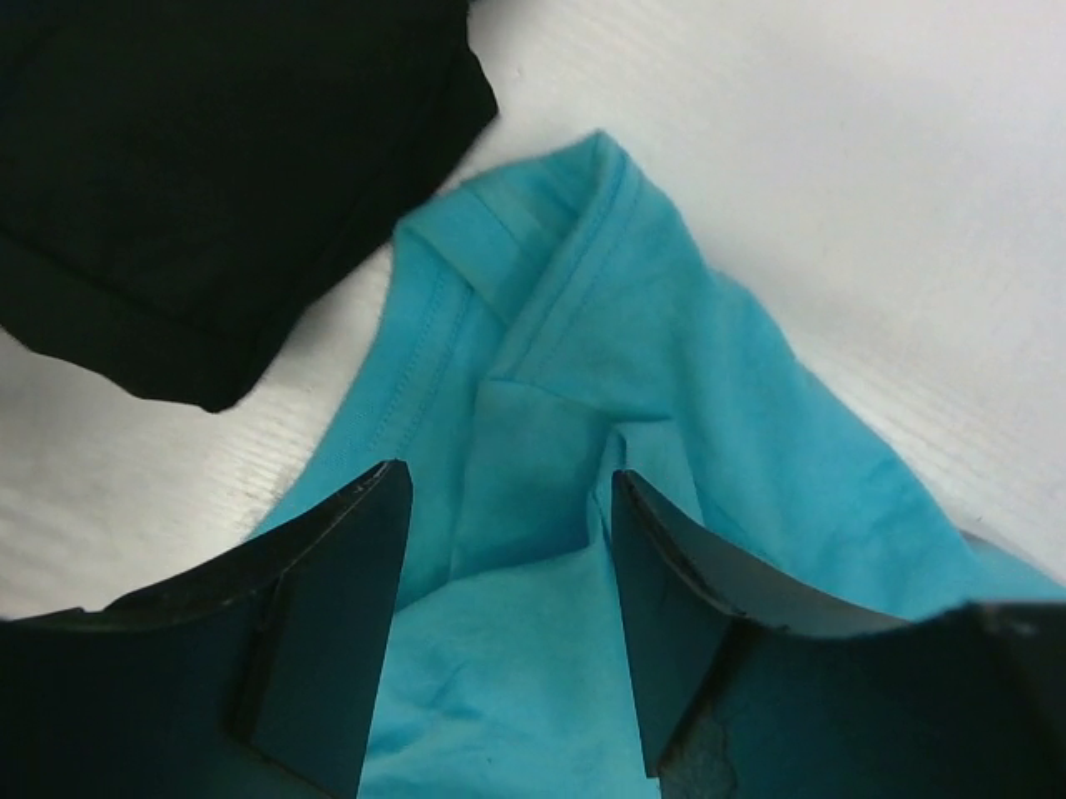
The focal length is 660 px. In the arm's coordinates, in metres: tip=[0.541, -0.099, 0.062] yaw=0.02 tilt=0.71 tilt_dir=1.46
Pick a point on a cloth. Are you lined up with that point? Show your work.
Cloth: pixel (568, 340)
Spot straight below the gripper: (498, 441)
Error right in the picture ~ 0.019 m
Error up in the picture ~ 0.029 m
Picture right, in the arm's axes = (cos(yaw), sin(yaw)) = (cos(0.02), sin(0.02)) = (1.000, 0.020)
Picture up, in the arm's axes = (-sin(yaw), cos(yaw)) = (-0.020, 1.000)
Move = error right * picture right + error up * picture up = 0.019 * (1.000, 0.020) + 0.029 * (-0.020, 1.000) = (0.018, 0.029) m
Goal = tip + move = (0.541, -0.099) + (0.018, 0.029) = (0.559, -0.070) m
Distance to move = sqrt(0.018**2 + 0.029**2) = 0.034 m
Lined up (within 0.02 m)? 0.034 >= 0.02, so no
